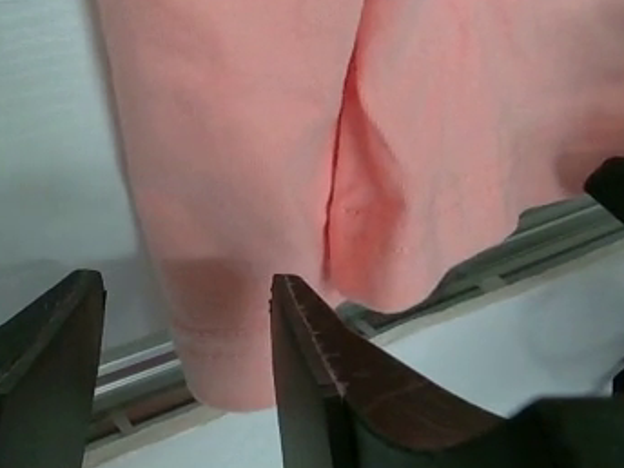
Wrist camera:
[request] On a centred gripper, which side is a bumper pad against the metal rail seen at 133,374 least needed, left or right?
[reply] right
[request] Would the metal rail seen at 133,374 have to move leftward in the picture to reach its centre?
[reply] no
